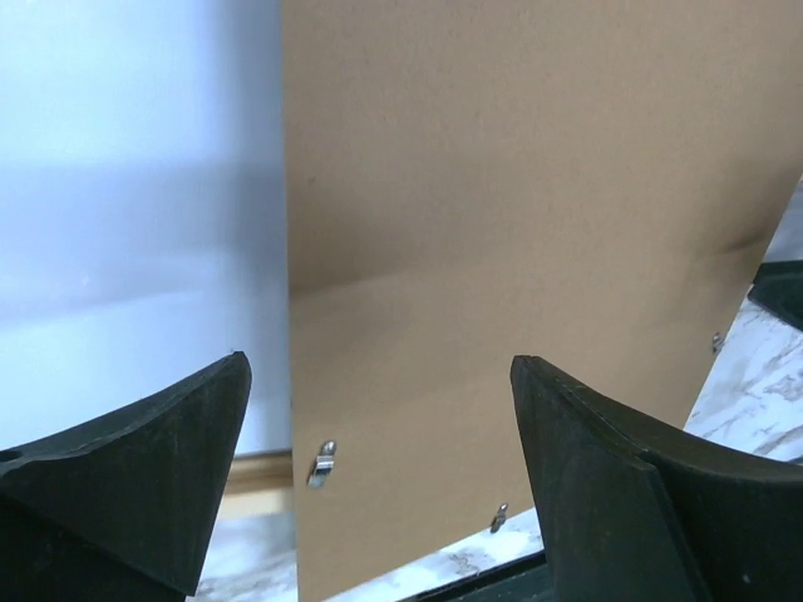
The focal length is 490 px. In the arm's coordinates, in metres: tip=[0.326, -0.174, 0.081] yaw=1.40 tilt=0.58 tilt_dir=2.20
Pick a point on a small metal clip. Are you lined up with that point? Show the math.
Small metal clip: pixel (324, 460)
Spot straight below the gripper: (344, 315)
Offset right in the image ≈ -0.012 m
Offset up in the image ≈ -0.072 m
Image right, in the arm's axes = (cos(yaw), sin(yaw)) = (cos(1.40), sin(1.40)) = (0.170, 0.985)
Image up, in the arm's axes = (-sin(yaw), cos(yaw)) = (-0.985, 0.170)
Move = offset right × image right + offset up × image up = -0.012 × (0.170, 0.985) + (-0.072) × (-0.985, 0.170) = (0.069, -0.024) m
Goal = tip + move = (0.326, -0.174) + (0.069, -0.024) = (0.395, -0.198) m
Distance to move = √(0.069² + (-0.024)²) = 0.073 m
Lined up (within 0.02 m)? 0.073 ≥ 0.02, so no
